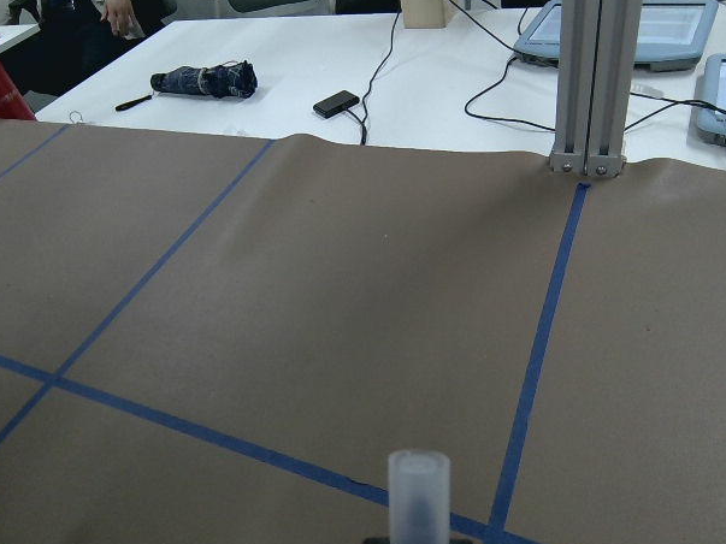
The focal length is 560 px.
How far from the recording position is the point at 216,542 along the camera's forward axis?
1.218 ft

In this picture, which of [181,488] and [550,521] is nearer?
[550,521]

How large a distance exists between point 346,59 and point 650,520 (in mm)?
1029

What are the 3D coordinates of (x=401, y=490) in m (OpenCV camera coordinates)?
(0.010, 0.058, 0.147)

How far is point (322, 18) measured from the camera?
1.347 m

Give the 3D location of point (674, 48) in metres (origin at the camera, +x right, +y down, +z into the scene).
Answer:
(0.488, -0.350, 0.860)

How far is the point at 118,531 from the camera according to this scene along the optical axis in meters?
0.390

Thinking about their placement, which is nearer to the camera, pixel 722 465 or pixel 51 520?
pixel 722 465

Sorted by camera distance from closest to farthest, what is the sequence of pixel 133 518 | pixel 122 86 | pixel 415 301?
pixel 133 518
pixel 415 301
pixel 122 86

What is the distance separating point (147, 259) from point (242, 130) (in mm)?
467

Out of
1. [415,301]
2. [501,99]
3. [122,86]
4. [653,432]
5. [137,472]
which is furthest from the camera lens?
[122,86]

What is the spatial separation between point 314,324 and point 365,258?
0.090 m

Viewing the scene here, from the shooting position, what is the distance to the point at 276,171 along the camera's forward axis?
68.4 centimetres

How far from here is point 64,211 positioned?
2.355 ft

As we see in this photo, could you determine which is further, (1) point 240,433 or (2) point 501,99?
(2) point 501,99

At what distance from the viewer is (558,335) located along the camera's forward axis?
434 millimetres

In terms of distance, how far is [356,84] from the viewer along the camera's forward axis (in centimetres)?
105.7

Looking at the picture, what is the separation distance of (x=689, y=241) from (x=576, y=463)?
238 mm

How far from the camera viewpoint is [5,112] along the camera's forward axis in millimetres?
1038

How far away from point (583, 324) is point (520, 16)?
913 mm

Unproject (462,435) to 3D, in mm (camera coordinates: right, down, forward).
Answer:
(70, 115, 391)

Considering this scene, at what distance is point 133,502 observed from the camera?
1.324 ft

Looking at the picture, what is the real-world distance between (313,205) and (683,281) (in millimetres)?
369
